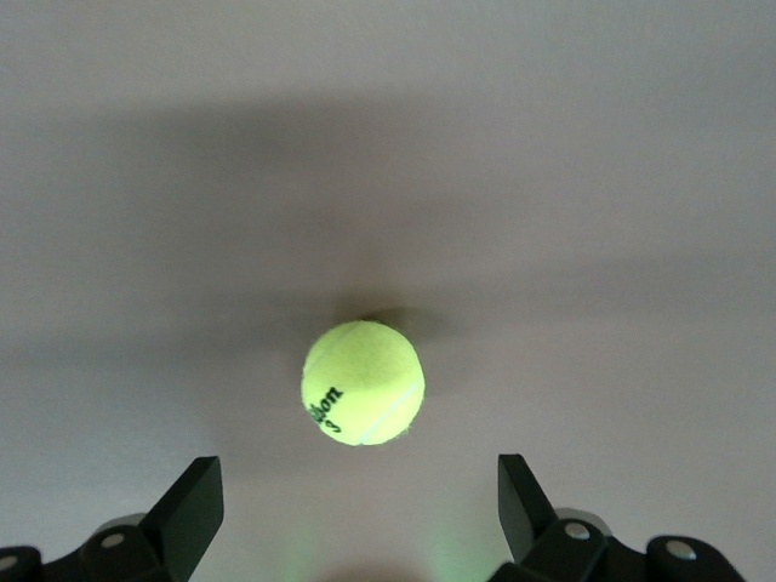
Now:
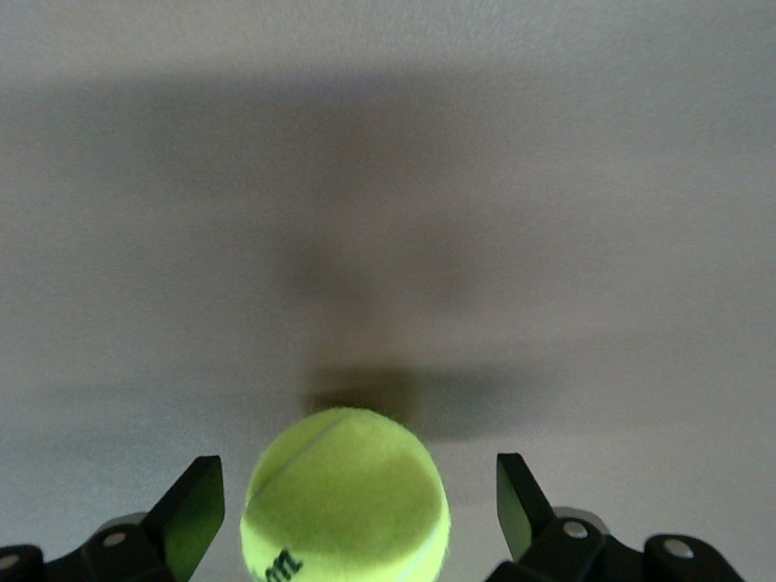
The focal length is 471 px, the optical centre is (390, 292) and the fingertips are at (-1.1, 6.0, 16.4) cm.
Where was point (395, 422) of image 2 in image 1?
[394, 328]
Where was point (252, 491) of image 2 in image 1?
[311, 361]
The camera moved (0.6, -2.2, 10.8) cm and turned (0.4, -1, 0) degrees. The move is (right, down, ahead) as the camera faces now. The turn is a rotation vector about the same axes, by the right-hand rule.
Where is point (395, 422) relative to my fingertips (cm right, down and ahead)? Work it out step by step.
Same point in image 1: (394, 328)
Lens distortion: small
Corrected for the turn = (394, 328) rotated by (-0.4, 1, 0) degrees = (402, 331)
Shift in y = 331 - 422 = -91 px
Pixels from centre = 331 - 292 = 39 px
Depth = (focal length * move down - pixels from centre * move ahead) / shift = (471 * (-2.2) - 39 * 10.8) / (-91) = (-1036.2 - 421.2) / (-91) = -1457.4 / (-91) = 16.0 cm
Right of the camera = (x - centre x) * depth / focal length = (395 - 390) * 16.0 / 471 = 0.2 cm
Down from the camera = (y - centre y) * depth / focal length = (422 - 292) * 16.0 / 471 = 4.4 cm
From the fingertips = (right, down, depth) - fingertips = (0.2, 4.4, 16.0) - (-1.1, 6.0, 16.4) = (1.3, -1.6, -0.4) cm
Would the fingertips close on that exact spot? maybe
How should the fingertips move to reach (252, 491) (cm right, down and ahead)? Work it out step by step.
Same point in image 1: (311, 361)
Lens distortion: small
Corrected for the turn = (311, 361) rotated by (-0.4, 1, 0) degrees = (319, 364)
Shift in y = 364 - 491 = -127 px
Pixels from centre = 364 - 292 = 72 px
Depth = (focal length * move down - pixels from centre * move ahead) / shift = (471 * (-2.2) - 72 * 10.8) / (-127) = (-1036.2 - 777.6) / (-127) = -1813.8 / (-127) = 14.3 cm
Right of the camera = (x - centre x) * depth / focal length = (252 - 390) * 14.3 / 471 = -4.2 cm
Down from the camera = (y - centre y) * depth / focal length = (491 - 292) * 14.3 / 471 = 6.0 cm
From the fingertips = (right, down, depth) - fingertips = (-4.2, 6.0, 14.3) - (-1.1, 6.0, 16.4) = (-3.1, 0.0, -2.1) cm
Would the fingertips close on that exact spot? maybe
